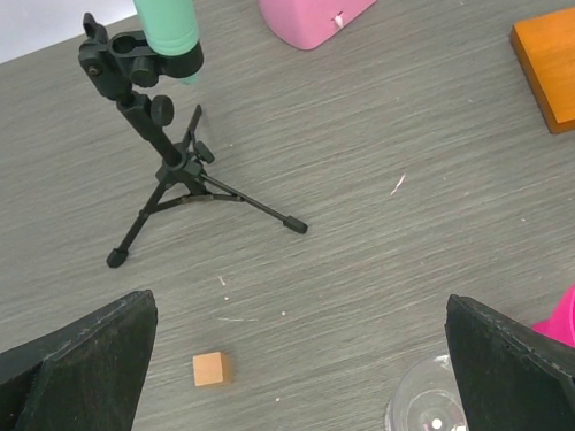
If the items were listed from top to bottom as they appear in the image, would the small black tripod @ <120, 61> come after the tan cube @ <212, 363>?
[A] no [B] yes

[A]

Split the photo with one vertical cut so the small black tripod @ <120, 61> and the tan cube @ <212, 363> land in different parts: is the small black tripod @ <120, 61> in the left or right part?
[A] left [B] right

[A]

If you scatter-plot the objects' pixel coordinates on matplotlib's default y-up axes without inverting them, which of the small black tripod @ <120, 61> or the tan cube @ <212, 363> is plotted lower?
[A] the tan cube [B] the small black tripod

[B]

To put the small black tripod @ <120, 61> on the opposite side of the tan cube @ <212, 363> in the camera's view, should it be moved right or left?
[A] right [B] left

[A]

